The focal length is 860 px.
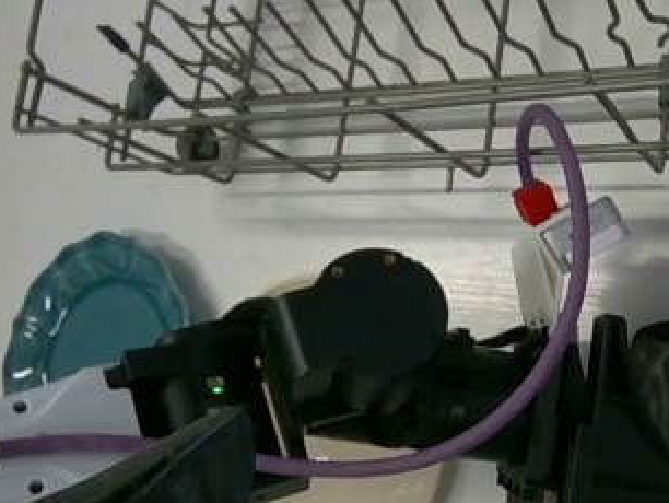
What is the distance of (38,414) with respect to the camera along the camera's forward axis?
35.6 cm

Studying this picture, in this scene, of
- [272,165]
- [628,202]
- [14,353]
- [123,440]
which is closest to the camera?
[123,440]

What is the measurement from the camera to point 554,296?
0.398 m

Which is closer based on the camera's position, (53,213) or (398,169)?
(398,169)

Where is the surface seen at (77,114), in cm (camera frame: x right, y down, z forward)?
(-21.6, -11.5, 80.4)

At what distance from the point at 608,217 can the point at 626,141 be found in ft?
0.374

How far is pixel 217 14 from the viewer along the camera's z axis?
0.713 meters

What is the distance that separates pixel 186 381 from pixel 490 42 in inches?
12.66

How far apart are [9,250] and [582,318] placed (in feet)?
1.765

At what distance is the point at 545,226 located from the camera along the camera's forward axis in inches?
15.86

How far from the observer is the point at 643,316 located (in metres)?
0.476

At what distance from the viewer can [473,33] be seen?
0.573m

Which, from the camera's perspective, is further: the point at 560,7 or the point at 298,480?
the point at 560,7

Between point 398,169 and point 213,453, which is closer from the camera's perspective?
point 213,453

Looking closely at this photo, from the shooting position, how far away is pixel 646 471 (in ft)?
1.197

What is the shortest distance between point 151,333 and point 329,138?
204 mm

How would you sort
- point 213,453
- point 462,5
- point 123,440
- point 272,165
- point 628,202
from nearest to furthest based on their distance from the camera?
point 213,453 < point 123,440 < point 628,202 < point 462,5 < point 272,165

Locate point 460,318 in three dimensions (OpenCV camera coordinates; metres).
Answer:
(0.081, 0.043, 0.546)

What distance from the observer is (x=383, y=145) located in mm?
606

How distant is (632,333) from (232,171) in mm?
334

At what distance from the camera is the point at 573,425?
0.368 m

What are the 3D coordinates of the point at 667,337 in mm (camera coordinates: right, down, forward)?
(181, 46, 445)

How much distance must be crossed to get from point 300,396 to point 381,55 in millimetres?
332
